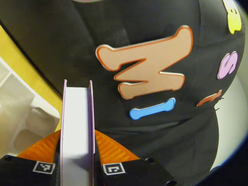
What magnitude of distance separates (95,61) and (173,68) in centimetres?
28.4

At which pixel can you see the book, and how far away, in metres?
[77,131], 0.114 metres

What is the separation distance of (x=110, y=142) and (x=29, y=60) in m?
0.520

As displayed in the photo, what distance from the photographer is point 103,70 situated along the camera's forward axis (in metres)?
0.415

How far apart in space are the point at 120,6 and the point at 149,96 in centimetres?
44.0

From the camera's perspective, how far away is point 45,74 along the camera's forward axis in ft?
1.454

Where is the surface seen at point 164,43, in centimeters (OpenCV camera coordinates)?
(13.1, -15.4, 32.8)

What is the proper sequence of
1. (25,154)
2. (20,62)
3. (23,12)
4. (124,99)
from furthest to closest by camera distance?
1. (124,99)
2. (20,62)
3. (23,12)
4. (25,154)

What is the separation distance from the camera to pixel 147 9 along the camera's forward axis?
0.247 m

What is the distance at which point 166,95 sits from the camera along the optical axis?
0.597 meters

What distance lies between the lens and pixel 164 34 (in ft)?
0.994

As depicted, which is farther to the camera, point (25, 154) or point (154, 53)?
point (154, 53)

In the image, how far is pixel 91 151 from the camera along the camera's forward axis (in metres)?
0.106

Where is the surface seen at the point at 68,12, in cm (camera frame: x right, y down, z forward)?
(-12.8, -24.6, 23.7)

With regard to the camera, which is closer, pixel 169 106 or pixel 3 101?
pixel 3 101

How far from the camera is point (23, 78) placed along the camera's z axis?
36.1cm

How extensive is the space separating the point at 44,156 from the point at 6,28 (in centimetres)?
52.0

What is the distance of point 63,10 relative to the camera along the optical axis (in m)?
0.229
